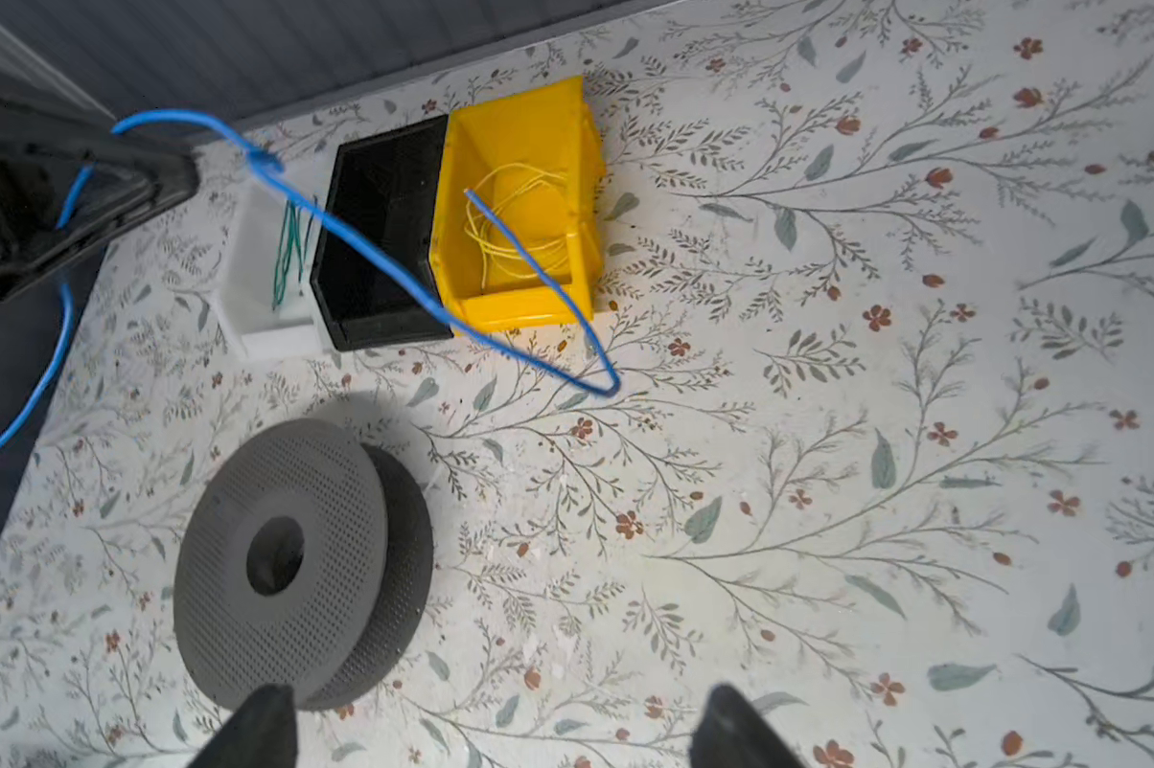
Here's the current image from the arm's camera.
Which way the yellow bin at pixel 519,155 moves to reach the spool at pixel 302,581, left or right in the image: left.
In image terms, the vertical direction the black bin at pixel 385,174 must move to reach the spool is down.
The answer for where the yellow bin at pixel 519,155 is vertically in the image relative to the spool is up.
